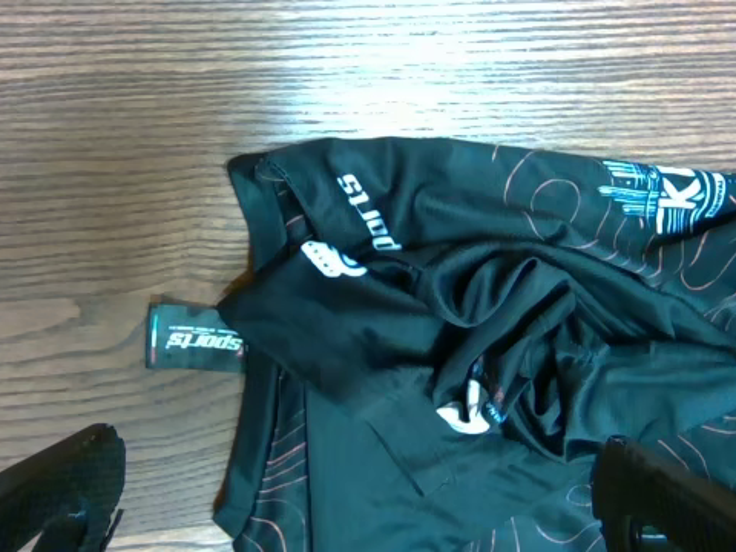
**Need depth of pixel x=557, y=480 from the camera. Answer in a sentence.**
Looking through the camera, pixel x=557, y=480 is about 0.267m away.

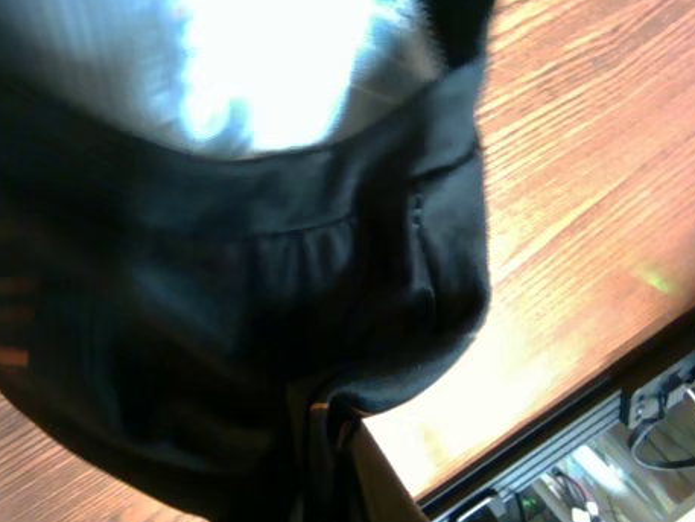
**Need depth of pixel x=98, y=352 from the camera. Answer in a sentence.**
Looking through the camera, pixel x=98, y=352 is about 0.175m away.

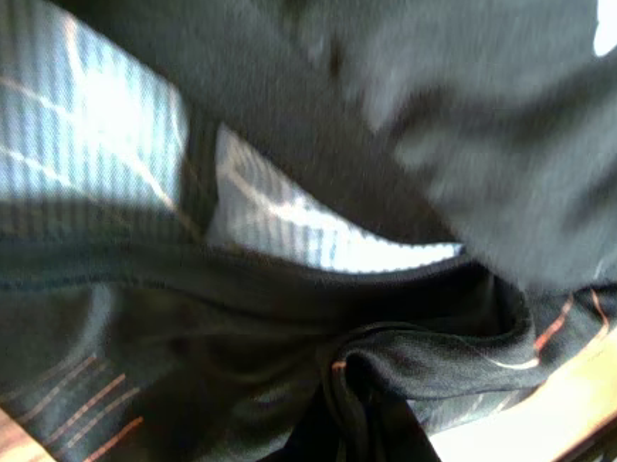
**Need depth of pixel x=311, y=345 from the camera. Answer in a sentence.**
Looking through the camera, pixel x=311, y=345 is about 0.133m away.

